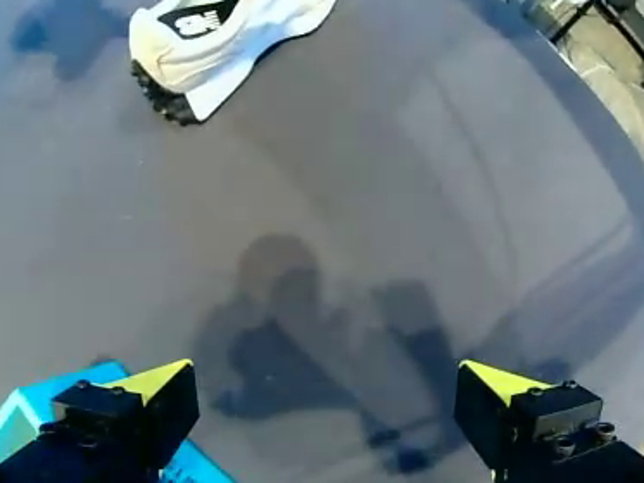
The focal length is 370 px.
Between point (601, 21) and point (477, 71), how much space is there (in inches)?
81.99

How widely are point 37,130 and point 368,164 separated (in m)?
0.384

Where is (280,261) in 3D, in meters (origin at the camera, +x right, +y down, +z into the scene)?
(-0.036, 0.017, 0.317)

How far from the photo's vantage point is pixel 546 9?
50.07 inches

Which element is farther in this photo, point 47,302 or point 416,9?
point 416,9

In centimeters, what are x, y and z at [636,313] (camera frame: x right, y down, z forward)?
(40.2, 9.7, 33.3)

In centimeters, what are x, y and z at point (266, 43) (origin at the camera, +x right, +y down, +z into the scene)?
(-5.7, -19.9, 32.7)

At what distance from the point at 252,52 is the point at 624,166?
485mm

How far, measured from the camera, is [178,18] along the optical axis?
0.265m

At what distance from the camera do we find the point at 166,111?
31.0 cm

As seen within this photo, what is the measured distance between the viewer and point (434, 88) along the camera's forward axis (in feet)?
1.151

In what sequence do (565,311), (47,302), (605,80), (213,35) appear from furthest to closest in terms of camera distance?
(605,80), (565,311), (47,302), (213,35)

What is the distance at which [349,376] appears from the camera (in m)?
0.306

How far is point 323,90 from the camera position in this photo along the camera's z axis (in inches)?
13.48

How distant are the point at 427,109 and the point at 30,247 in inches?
17.63

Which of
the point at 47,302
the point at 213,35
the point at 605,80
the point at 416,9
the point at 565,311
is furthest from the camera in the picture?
the point at 605,80

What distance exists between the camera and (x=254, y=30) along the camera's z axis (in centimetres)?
28.1

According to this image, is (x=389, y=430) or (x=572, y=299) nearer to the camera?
(x=389, y=430)

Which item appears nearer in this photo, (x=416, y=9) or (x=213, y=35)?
(x=213, y=35)

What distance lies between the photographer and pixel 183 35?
0.840 ft

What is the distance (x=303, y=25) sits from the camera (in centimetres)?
33.3

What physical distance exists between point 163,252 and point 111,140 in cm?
13.5

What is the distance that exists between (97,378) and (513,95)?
51.0 cm
